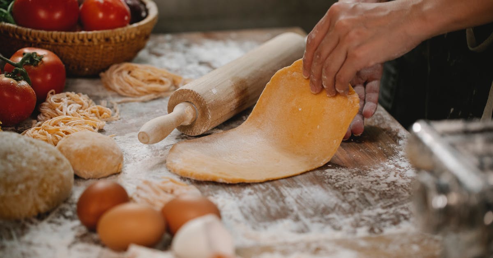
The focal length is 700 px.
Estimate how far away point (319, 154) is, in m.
0.716
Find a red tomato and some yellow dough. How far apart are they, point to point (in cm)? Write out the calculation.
Red tomato: at (42, 72), depth ≈ 79.7 cm
Yellow dough: at (271, 135), depth ≈ 75.0 cm
Offset across the image ≈ 27.0 cm
Depth offset = 79.7 - 75.0 = 4.7 cm
Total distance = sqrt(offset across the image^2 + depth offset^2) = sqrt(27.0^2 + 4.7^2) = 27.4 cm
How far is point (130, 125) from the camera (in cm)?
78.2
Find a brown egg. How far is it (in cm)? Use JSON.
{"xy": [131, 226], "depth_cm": 57.4}
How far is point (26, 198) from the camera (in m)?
0.610
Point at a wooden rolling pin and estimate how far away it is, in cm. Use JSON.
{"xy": [224, 90], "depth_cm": 77.8}
